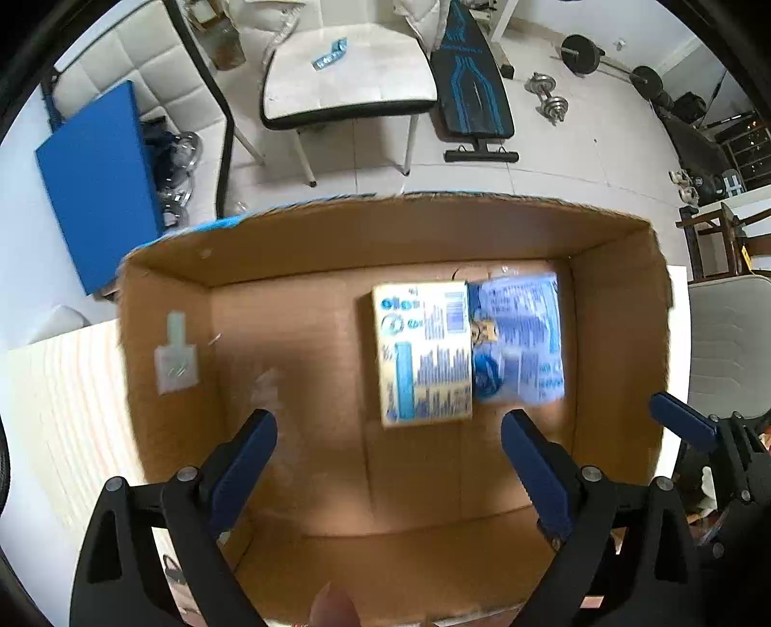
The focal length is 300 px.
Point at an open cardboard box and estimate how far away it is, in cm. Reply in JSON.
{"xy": [289, 251], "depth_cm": 16.3}
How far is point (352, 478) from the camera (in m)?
0.224
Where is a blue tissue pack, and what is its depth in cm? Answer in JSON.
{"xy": [518, 340], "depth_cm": 19.6}
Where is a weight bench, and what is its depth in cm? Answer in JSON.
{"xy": [470, 87], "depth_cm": 81.8}
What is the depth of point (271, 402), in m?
0.221
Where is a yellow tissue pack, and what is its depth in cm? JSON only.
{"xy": [423, 352], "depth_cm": 18.1}
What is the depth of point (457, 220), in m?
0.141
